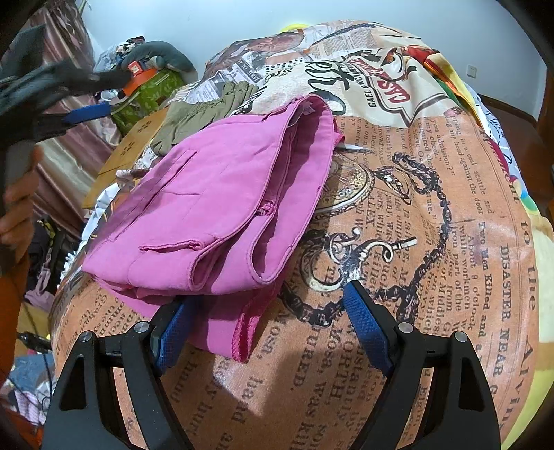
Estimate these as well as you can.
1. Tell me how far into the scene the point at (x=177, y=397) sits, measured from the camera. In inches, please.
I'd say 3.0 inches.
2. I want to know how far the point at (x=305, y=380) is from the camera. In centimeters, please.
It's 8.2 centimeters away.
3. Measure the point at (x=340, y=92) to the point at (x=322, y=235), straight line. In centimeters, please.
They're about 24.6 centimeters apart.
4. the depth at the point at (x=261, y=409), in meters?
Roughly 0.072 meters from the viewpoint.
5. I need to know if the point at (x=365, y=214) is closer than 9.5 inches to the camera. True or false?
True
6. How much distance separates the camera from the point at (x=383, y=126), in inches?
Estimated at 9.5 inches.
